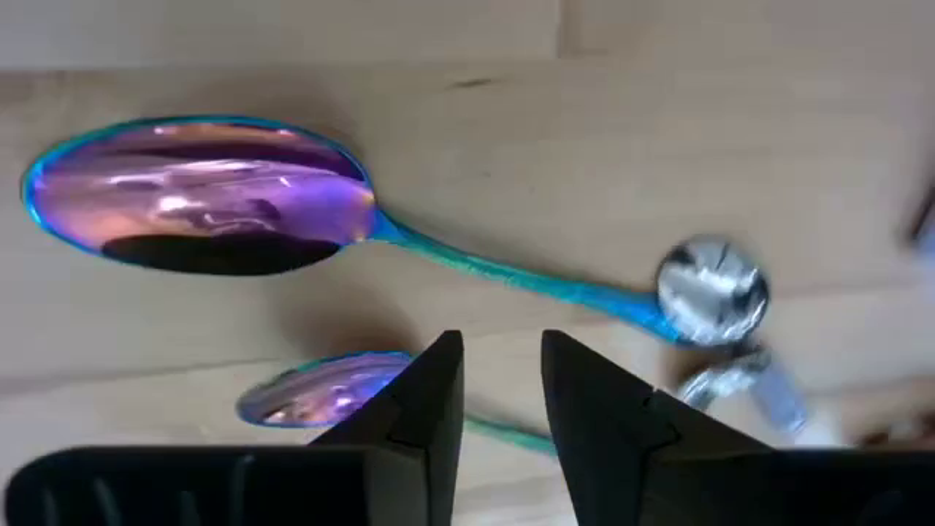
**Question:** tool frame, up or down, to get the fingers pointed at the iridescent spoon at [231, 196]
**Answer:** up

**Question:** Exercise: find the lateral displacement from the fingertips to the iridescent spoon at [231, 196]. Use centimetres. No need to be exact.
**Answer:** left by 6 cm

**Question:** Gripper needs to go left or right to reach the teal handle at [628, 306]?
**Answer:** right

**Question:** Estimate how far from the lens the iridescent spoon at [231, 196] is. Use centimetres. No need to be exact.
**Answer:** about 11 cm

